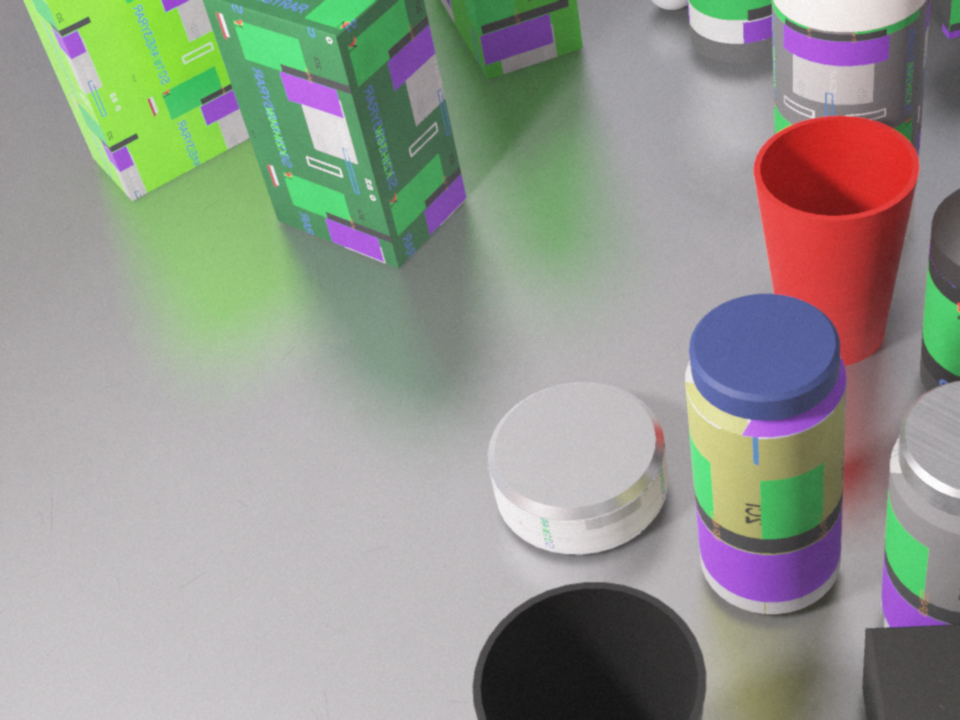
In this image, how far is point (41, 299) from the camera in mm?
894

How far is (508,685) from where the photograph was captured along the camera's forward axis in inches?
22.26

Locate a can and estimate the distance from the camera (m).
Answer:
[579,468], 0.694 m

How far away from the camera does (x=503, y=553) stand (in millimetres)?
711

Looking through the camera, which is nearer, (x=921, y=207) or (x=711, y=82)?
(x=921, y=207)

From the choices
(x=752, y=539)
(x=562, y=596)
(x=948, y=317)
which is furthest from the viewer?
(x=948, y=317)

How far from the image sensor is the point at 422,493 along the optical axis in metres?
0.744

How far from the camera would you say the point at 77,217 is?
0.943 metres

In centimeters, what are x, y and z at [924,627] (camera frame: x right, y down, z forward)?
(17.7, 10.7, 59.1)

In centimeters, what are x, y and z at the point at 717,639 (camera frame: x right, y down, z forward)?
(10.6, 12.5, 66.0)

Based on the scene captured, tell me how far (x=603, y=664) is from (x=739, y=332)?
14.2cm

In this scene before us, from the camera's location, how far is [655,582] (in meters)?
0.686

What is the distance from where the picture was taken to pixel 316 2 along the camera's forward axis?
30.27 inches

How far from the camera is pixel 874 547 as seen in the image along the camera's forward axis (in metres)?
0.680

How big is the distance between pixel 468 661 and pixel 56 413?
0.296 meters

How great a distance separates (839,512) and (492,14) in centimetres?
44.5

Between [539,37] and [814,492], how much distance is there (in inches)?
18.09

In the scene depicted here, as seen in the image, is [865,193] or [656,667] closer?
[656,667]
